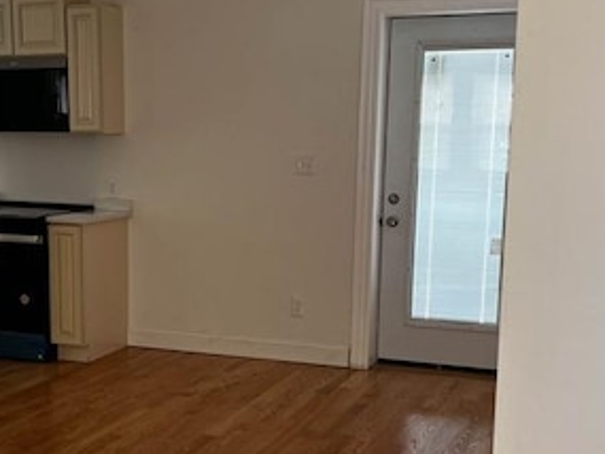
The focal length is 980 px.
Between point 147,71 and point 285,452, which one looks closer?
point 285,452

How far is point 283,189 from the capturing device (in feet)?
18.9

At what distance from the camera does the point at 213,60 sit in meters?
5.81

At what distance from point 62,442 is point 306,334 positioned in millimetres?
1956

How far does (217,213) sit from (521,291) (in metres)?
4.27

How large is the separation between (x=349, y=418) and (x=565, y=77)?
3239 millimetres

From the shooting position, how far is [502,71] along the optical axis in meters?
5.55

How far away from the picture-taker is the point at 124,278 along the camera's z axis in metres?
6.03

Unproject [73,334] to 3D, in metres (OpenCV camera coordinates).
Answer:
(-1.33, 0.62, 5.57)

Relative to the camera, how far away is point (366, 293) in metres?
5.65

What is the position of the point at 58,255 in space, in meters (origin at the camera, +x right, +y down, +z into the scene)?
(-1.41, 0.16, 5.56)

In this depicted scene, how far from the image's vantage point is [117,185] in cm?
607

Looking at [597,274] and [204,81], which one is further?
[204,81]

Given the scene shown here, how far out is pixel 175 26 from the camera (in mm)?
5864

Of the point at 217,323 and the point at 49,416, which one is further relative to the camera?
the point at 217,323

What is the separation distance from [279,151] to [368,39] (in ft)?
2.58

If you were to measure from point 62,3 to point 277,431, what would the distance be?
113 inches

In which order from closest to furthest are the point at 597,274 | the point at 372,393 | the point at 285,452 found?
the point at 597,274
the point at 285,452
the point at 372,393

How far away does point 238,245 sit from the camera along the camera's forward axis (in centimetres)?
586

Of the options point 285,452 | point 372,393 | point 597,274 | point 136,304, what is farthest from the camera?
point 136,304

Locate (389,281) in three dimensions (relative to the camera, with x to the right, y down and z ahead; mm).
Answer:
(498, 320, 5810)

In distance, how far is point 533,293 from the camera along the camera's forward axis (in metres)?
1.71

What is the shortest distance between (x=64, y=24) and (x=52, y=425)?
248 cm
